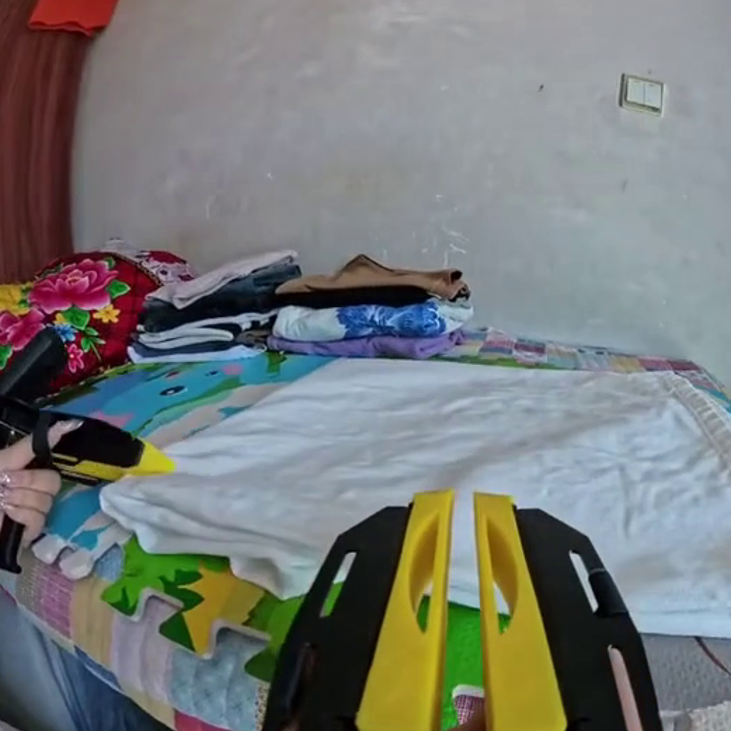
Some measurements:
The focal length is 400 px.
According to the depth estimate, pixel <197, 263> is 1504 mm from the camera.
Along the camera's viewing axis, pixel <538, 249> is 1100 mm out.
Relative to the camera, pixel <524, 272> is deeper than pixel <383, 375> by 498 mm.
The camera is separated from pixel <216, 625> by 233 mm.
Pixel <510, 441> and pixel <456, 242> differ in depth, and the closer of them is pixel <510, 441>.
